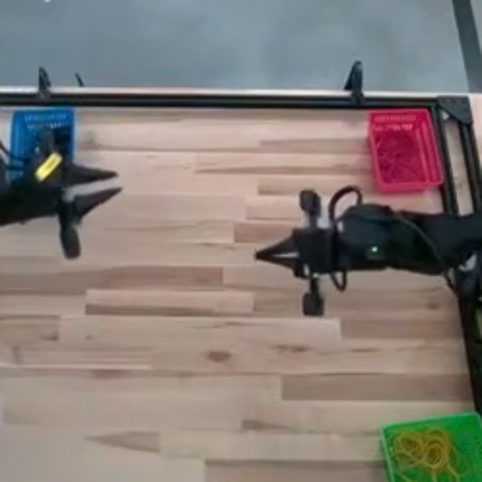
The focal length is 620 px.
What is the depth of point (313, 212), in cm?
89.3
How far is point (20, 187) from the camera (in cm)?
82.7
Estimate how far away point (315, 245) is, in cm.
82.2
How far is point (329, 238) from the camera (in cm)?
84.9
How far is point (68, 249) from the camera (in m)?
0.82
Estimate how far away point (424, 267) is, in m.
0.81
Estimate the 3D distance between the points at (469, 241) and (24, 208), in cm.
57.5
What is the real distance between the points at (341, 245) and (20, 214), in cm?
44.0
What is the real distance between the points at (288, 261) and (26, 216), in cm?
37.4
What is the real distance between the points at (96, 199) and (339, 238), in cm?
34.2
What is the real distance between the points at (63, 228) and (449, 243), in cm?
50.4
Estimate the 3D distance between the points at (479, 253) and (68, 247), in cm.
60.6
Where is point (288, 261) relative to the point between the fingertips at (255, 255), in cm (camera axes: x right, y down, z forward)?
4.4, 0.4, -4.3
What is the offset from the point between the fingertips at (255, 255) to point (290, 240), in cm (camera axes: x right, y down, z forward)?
4.6, -2.6, -4.3
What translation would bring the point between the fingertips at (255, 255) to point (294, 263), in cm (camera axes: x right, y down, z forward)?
5.0, 0.6, -5.6
